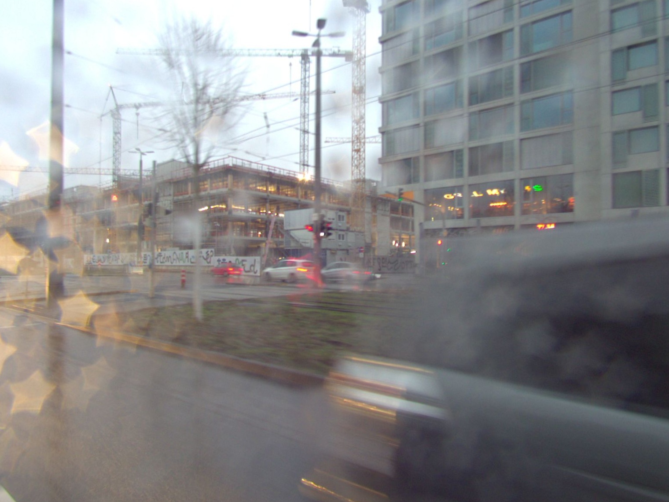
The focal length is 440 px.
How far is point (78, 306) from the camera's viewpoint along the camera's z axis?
1255 cm

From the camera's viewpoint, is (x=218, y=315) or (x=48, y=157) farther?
(x=48, y=157)

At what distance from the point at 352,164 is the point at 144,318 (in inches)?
2671

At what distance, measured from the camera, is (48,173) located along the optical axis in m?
12.0

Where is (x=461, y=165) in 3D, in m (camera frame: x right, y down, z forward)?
(11.34, -7.48, 40.71)

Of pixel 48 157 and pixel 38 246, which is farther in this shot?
pixel 38 246

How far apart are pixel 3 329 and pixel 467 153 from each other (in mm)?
37946

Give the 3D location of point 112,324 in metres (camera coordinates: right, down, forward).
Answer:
(-4.71, 1.52, 8.95)

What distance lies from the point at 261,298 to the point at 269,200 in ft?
201

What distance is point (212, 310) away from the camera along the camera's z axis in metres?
11.8

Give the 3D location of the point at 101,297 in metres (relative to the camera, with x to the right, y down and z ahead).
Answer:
(-8.57, 1.66, 15.43)

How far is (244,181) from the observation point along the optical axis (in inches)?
2928

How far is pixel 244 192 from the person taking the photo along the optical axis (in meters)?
70.2

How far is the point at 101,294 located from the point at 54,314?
15.2ft

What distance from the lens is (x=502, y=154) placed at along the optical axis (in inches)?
1518

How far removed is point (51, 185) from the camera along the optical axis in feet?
39.3

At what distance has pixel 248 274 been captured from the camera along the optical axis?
48056 mm

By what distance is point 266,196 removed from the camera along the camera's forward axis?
243ft

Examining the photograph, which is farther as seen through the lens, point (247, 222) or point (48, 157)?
point (247, 222)

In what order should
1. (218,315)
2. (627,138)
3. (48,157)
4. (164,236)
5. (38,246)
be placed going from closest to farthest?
(218,315) → (48,157) → (627,138) → (38,246) → (164,236)

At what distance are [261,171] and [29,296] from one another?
59.2 metres

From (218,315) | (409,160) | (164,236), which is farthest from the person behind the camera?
(164,236)

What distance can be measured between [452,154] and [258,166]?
3869 cm
